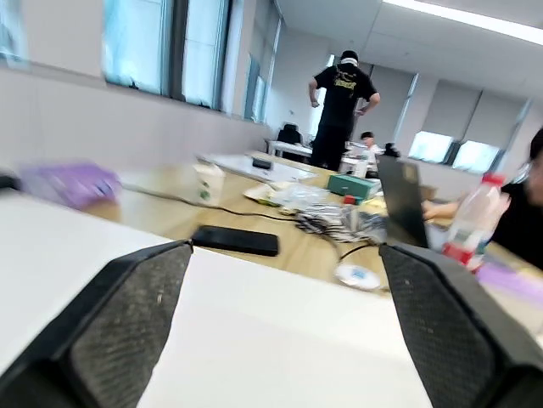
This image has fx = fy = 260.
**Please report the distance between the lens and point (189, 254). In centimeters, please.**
The camera is 9.5 centimeters from point (189, 254).

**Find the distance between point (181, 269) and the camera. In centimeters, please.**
I'd say 8.9 centimeters.

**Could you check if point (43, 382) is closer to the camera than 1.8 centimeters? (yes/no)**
no

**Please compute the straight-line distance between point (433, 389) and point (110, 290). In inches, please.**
Approximately 3.2 inches.

